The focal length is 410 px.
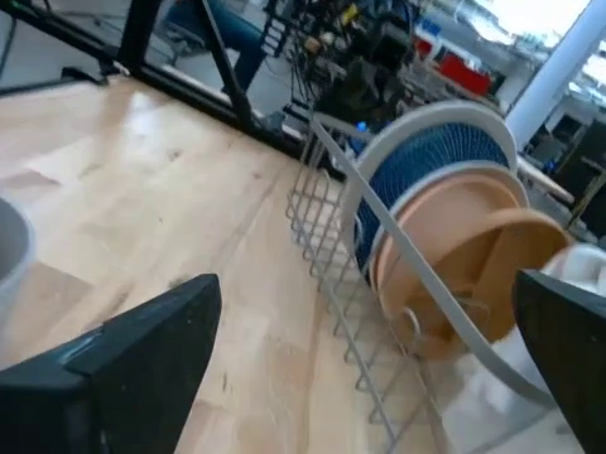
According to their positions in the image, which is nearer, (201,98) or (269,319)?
(269,319)

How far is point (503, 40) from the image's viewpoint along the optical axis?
11.674 ft

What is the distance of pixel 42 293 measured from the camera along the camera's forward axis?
0.291 metres

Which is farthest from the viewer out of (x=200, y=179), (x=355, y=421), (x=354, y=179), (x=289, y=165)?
(x=289, y=165)

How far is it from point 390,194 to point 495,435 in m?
0.229

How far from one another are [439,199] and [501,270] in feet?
0.272

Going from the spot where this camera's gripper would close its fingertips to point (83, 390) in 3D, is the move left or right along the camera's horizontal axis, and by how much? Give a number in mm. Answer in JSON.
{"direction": "left", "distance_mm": 47}

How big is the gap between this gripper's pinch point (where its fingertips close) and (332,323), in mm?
307

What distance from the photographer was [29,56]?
668 millimetres

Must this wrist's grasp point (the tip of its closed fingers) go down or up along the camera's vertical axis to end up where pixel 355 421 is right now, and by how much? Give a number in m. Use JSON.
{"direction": "down", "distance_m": 0.136}

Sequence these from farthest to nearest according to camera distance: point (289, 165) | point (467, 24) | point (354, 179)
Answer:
point (467, 24) > point (289, 165) > point (354, 179)

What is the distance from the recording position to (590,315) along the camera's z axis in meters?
0.075

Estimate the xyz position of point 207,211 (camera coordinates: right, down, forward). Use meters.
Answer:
(-0.108, -0.018, 0.472)

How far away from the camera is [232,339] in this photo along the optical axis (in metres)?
0.332

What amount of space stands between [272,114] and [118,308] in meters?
0.565

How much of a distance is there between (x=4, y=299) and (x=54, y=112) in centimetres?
39.7

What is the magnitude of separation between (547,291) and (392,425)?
28.7 cm

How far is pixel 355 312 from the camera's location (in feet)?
1.432

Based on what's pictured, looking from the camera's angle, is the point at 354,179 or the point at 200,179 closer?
the point at 354,179

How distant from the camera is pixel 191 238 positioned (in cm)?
41.5

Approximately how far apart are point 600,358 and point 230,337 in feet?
0.956

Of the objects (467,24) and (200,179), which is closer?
(200,179)

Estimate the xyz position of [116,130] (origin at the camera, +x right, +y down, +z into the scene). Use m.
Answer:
(-0.237, -0.124, 0.531)

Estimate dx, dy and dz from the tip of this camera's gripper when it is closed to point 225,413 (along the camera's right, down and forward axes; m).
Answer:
(-0.068, 0.107, 0.168)

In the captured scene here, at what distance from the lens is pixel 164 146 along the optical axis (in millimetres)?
556

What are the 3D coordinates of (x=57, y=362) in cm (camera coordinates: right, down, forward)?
(-3.7, 2.1, 6.3)

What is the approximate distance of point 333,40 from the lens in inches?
21.67
